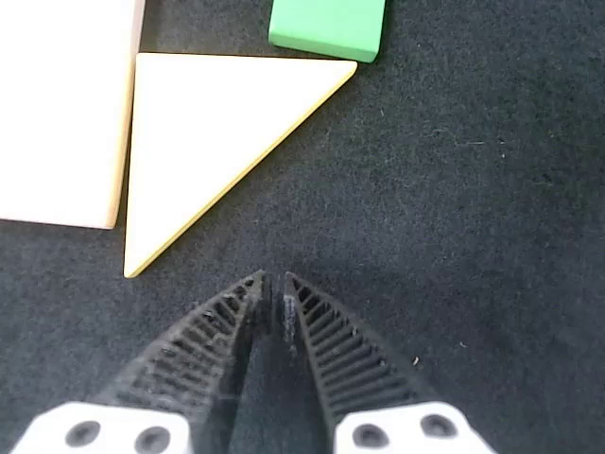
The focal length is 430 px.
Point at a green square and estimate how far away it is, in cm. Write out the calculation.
Position in the image: (326, 23)
Endpoints: (268, 31), (381, 31)
Size in pixels = 381 - 268 = 113 px
Real size ~ 3.5 cm
Depth = focal length * real size / size in pixels = 430 * 3.5 / 113 = 13.3 cm
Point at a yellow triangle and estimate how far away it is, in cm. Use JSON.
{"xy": [203, 132], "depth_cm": 12.6}
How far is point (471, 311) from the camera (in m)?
0.13
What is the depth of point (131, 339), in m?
0.13
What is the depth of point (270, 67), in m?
0.13
